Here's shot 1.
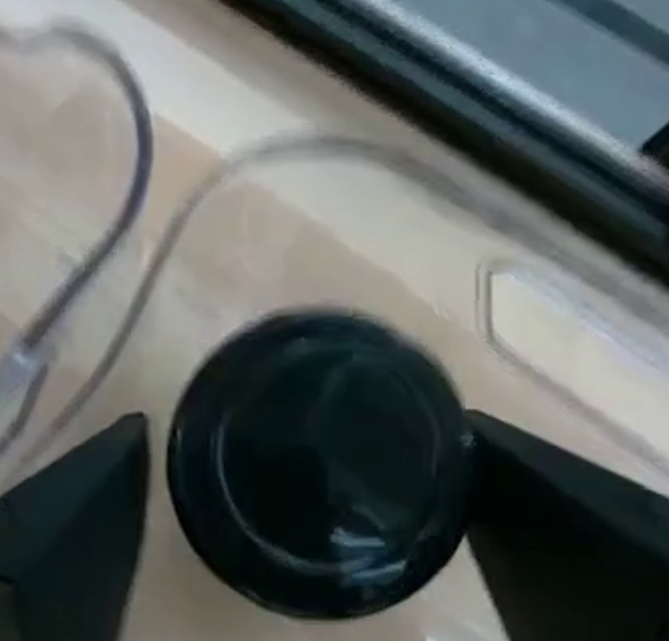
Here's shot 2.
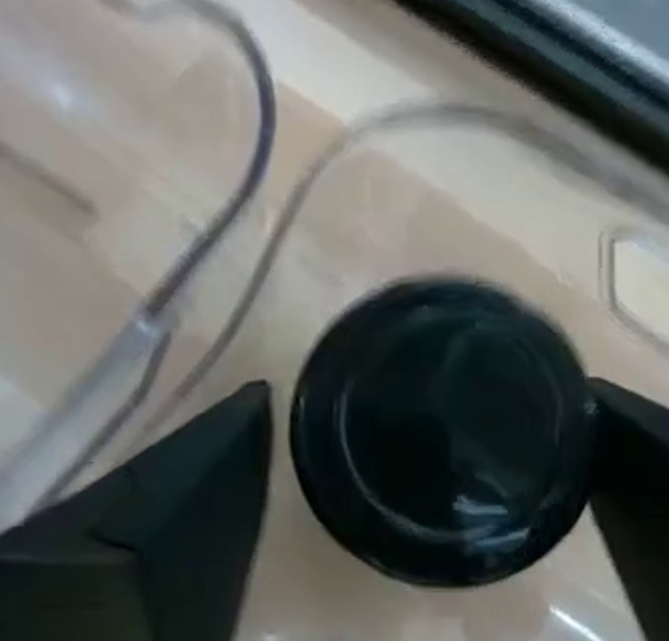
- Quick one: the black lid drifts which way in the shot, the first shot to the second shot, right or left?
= right
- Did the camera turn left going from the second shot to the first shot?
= no
